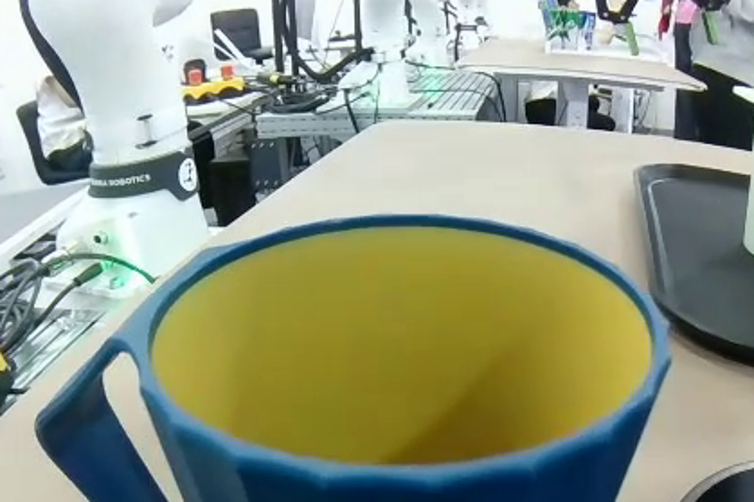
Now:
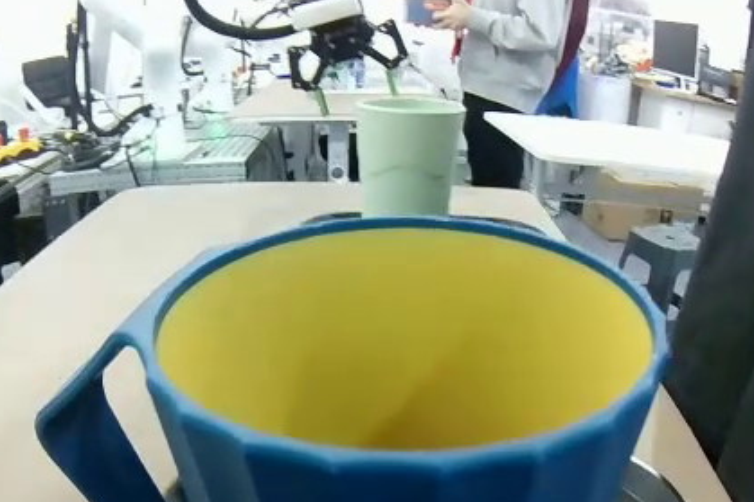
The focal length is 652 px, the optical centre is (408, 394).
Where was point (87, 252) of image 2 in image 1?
[358, 178]
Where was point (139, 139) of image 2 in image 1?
[359, 83]
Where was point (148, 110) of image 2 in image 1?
[368, 54]
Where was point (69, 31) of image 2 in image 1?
out of view
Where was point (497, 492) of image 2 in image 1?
on the gripper
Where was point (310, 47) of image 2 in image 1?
out of view
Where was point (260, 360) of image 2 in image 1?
moved
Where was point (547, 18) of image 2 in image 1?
out of view
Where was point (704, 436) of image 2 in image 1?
out of view
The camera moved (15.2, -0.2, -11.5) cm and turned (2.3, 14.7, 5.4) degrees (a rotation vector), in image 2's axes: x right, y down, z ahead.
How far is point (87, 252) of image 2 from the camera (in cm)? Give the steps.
In image 1: (358, 178)
Lens distortion: too large to triangulate
Estimated depth ≈ 64.7 cm
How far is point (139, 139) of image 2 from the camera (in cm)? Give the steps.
In image 1: (359, 83)
Lens distortion: too large to triangulate
Estimated depth ≈ 164.4 cm
